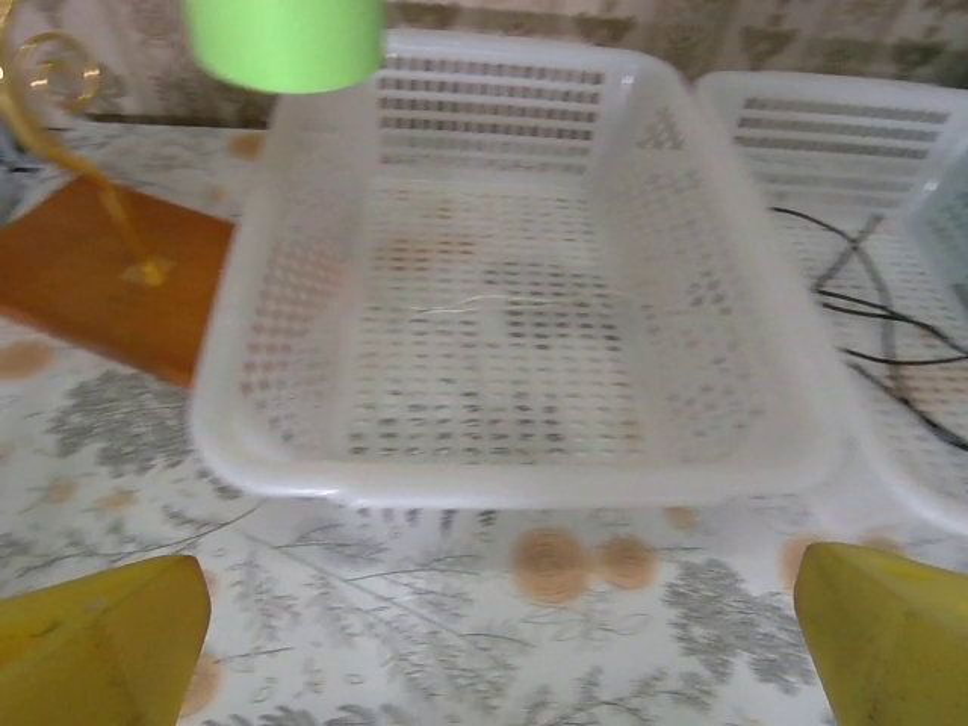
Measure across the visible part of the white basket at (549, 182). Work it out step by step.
True size ≈ 27.6 cm
Opposite edges: (227, 269), (794, 269)
Size in the image = 794 − 227 = 567 px
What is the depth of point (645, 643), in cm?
28.6
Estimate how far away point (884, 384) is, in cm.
39.3
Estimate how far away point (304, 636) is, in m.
0.273
